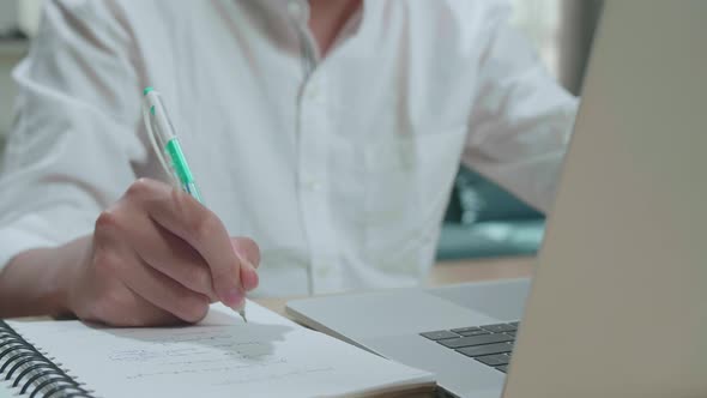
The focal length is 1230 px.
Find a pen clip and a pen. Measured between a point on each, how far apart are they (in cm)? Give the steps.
Pen clip: pixel (158, 149), depth ≈ 68.7 cm
Pen: pixel (169, 149), depth ≈ 66.3 cm
Offset in the image plane ≈ 1.0 cm
Depth offset = 68.7 - 66.3 = 2.4 cm
Straight-line distance = √(offset in the image plane² + depth offset²) = √(1.0² + 2.4²) = 2.6 cm
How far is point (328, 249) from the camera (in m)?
1.024
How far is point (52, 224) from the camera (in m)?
0.848
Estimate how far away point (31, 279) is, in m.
0.768
